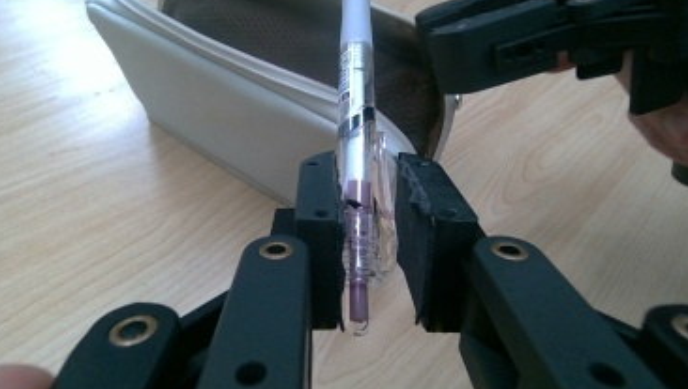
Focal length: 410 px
> Tell me the distance from the camera to the pouch seen at (211, 77).
Approximately 191 mm.
> Which one's nearer, the spot at (512, 233) or the spot at (510, 62)?
The spot at (510, 62).
> Now determine: the spot at (70, 126) or the spot at (198, 66), which is farther from the camera?
The spot at (70, 126).
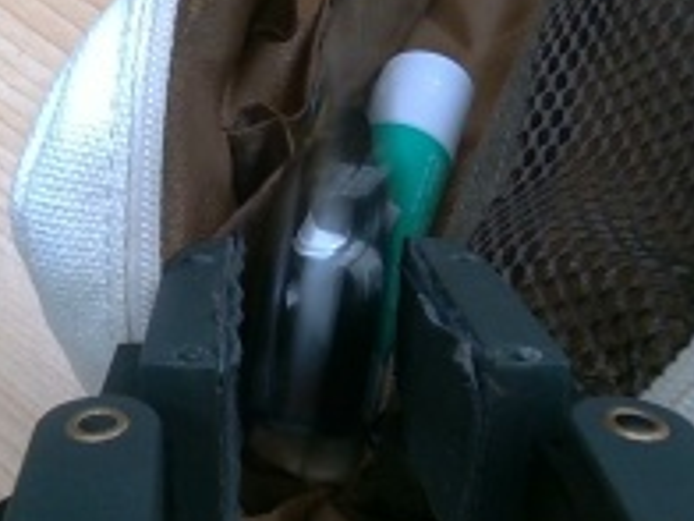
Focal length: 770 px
> Tell me the distance from the camera to the spot at (568, 217).
Approximately 124 mm.
> Which one's nearer, the pen seen at (323, 299) or the green marker seen at (416, 150)?
The pen.
> Now determine: the spot at (143, 313) or the spot at (1, 444), which is farther from the camera?
The spot at (1, 444).
